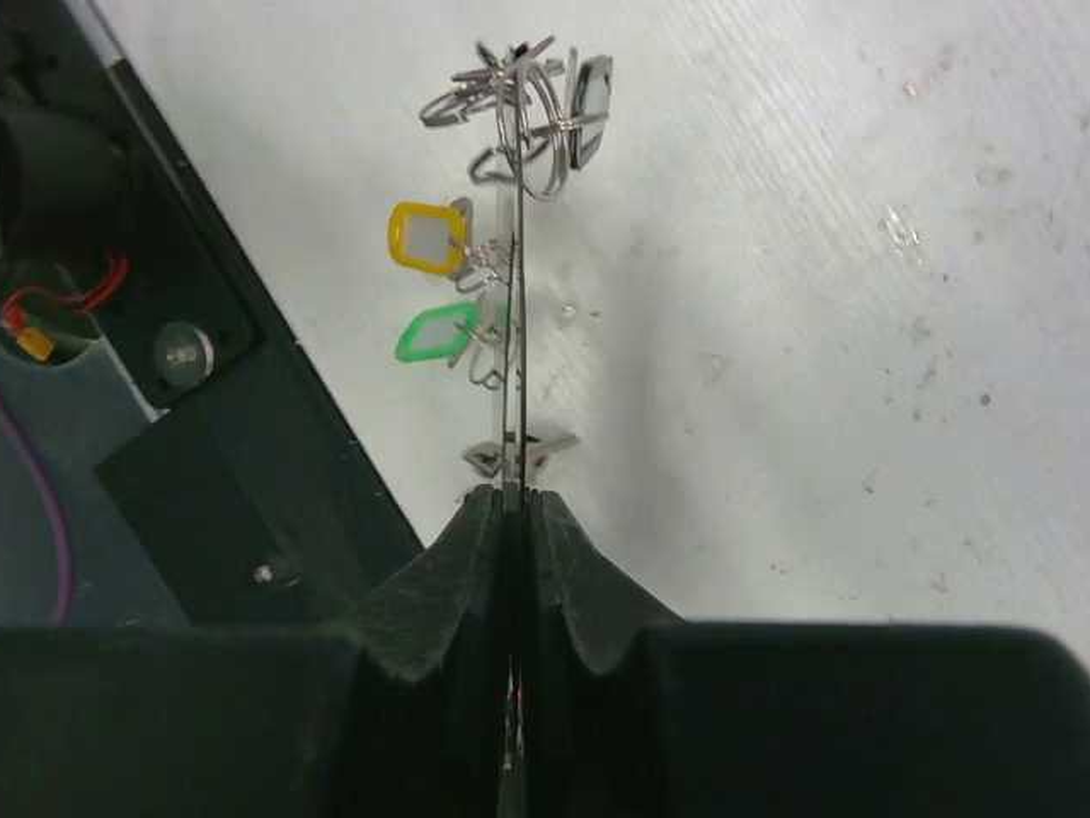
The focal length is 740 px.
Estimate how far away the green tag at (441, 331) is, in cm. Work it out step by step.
Real span: about 3.1 cm
Endpoints: (400, 336), (473, 328)
Span in pixels = sqrt((473 - 400)^2 + (336 - 328)^2) = 73 px
Distance = focal length * real span / span in pixels = 740 * 3.1 / 73 = 31.4 cm
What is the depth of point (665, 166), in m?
0.269
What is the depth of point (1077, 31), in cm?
22.9
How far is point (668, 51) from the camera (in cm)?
26.1
